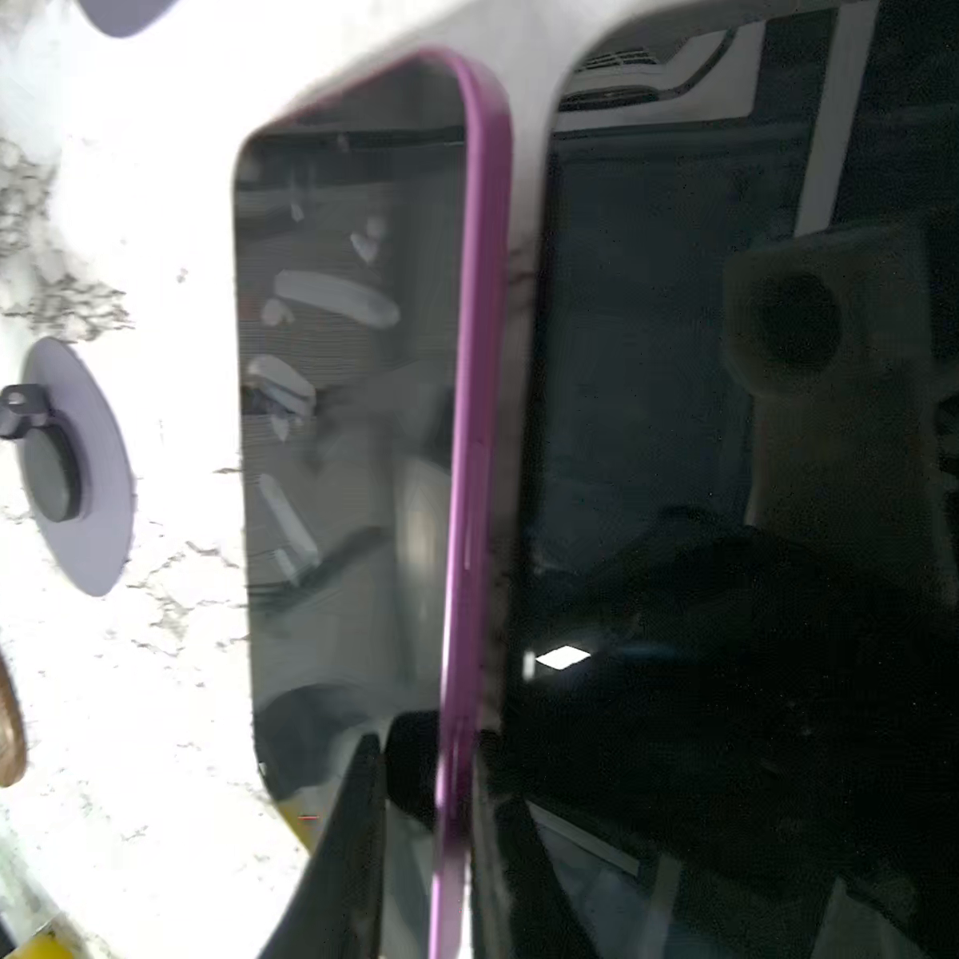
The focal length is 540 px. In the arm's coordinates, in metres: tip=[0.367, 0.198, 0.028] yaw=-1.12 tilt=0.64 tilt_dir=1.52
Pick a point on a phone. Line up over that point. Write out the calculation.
Phone: at (372, 185)
Going straight down, the gripper lands at: (415, 765)
Offset right in the picture ≈ -0.010 m
Offset up in the picture ≈ 0.092 m
Picture right, in the arm's axes = (cos(yaw), sin(yaw)) = (cos(-1.12), sin(-1.12)) = (0.436, -0.900)
Picture up, in the arm's axes = (-sin(yaw), cos(yaw)) = (0.900, 0.436)
Move = offset right × picture right + offset up × picture up = -0.010 × (0.436, -0.900) + 0.092 × (0.900, 0.436) = (0.078, 0.049) m
Goal = tip + move = (0.367, 0.198) + (0.078, 0.049) = (0.445, 0.247) m
Distance to move = √(0.078² + 0.049²) = 0.092 m
Lined up before the move (within 0.02 m)? 0.092 ≥ 0.02, so no
